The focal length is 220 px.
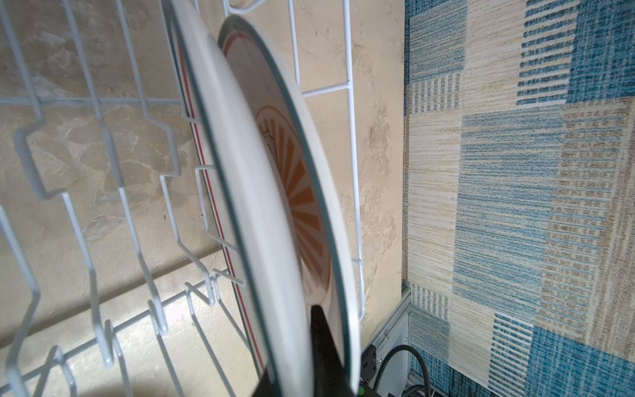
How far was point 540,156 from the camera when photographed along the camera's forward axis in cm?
39.9

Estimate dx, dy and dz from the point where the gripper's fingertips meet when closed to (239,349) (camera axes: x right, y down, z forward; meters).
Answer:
(-0.076, 0.122, 0.167)

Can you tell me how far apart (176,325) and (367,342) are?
424mm

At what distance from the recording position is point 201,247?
0.22m

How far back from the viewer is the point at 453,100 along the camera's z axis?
1.567 ft

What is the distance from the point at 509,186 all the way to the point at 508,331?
0.30 meters

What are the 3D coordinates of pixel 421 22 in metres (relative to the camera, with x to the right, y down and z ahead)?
(0.259, -0.351, 0.492)

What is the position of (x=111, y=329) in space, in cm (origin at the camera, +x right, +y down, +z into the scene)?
(-15.3, 10.3, 17.6)

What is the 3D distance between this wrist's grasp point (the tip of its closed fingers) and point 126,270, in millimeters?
166

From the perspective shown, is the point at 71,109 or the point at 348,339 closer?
the point at 348,339

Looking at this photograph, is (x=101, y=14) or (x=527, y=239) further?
(x=527, y=239)

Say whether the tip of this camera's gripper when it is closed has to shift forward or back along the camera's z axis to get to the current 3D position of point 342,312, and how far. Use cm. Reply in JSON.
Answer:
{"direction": "back", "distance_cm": 2.4}

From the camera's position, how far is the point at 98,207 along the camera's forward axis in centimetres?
16.4

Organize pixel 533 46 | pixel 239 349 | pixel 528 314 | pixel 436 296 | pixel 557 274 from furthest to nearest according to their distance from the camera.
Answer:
pixel 436 296, pixel 528 314, pixel 557 274, pixel 533 46, pixel 239 349

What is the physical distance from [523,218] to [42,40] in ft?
2.21

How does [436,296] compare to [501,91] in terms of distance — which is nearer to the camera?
[501,91]

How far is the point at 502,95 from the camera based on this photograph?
42.0 centimetres

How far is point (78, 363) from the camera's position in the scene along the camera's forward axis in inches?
6.48

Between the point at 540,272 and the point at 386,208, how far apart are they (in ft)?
1.00

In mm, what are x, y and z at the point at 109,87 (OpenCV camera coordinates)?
(-141, -70, 161)

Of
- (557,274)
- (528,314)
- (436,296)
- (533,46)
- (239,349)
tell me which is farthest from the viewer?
(436,296)

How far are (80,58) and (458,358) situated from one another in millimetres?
857

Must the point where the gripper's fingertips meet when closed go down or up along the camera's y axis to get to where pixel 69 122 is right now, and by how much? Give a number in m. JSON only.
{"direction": "up", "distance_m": 0.094}

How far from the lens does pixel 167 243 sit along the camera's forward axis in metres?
0.20

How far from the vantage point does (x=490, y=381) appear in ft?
1.76

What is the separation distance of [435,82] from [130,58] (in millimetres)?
551

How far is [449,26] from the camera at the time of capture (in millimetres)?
458
